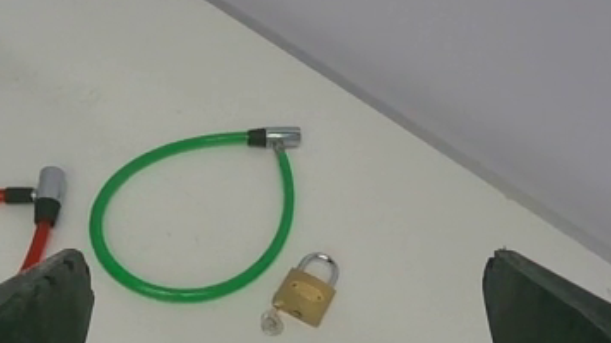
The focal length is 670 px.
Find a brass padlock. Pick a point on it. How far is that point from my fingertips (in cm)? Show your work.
Where the fingertips would meet: pixel (289, 264), depth ≈ 14.9 cm
Brass padlock: pixel (302, 295), depth ≈ 61.5 cm
Ahead = object depth - fingertip depth = 61.5 - 14.9 = 46.6 cm
Right of the fingertips ≈ 0.8 cm
Down from the fingertips ≈ 8.5 cm
Total distance = √(ahead² + right² + down²) = √(46.6² + 0.8² + 8.5²) = 47.4 cm
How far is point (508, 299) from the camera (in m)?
0.135
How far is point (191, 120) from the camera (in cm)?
75.4
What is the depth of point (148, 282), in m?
0.616
